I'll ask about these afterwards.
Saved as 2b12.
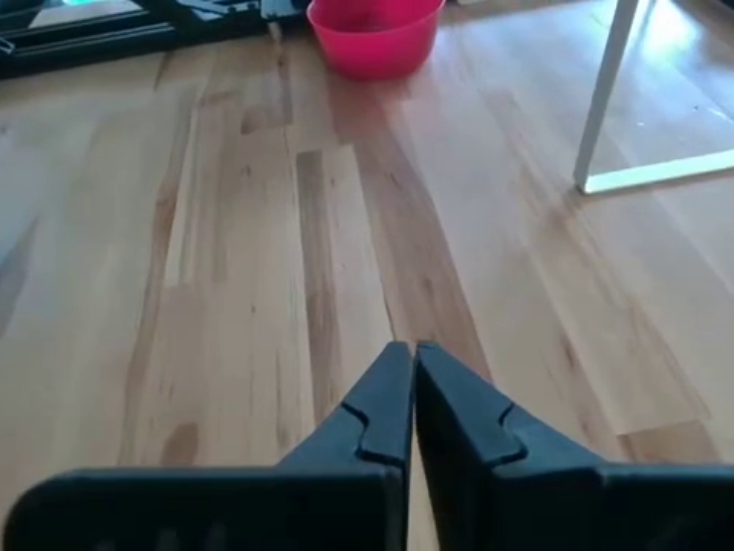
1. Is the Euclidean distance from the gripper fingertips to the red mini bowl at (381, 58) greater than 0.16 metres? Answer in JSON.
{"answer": true}
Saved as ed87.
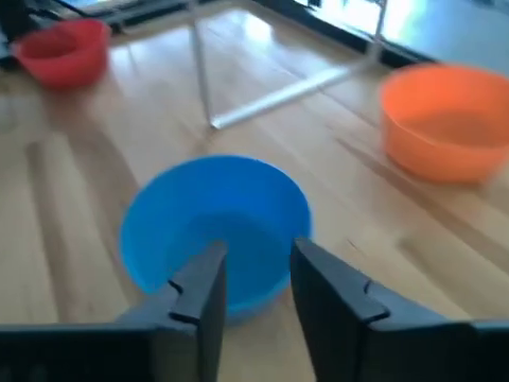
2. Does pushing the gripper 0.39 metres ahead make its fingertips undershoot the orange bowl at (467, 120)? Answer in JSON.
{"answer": false}
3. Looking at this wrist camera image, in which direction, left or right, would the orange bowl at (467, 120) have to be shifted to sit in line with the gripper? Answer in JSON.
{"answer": "left"}
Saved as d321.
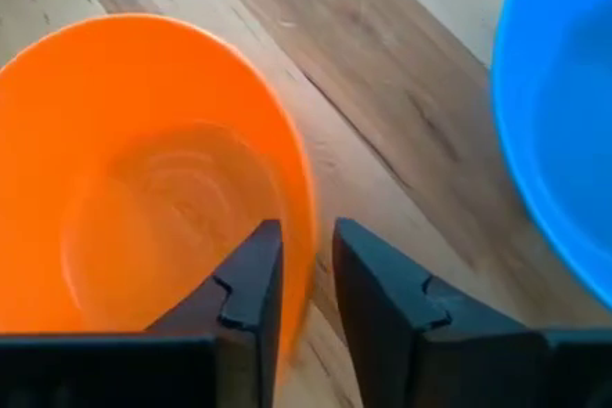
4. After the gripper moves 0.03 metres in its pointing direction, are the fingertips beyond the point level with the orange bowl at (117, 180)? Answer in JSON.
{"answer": false}
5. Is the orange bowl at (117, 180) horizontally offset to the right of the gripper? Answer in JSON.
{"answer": false}
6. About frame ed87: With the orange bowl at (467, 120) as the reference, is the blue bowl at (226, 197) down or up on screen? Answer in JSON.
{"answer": "down"}
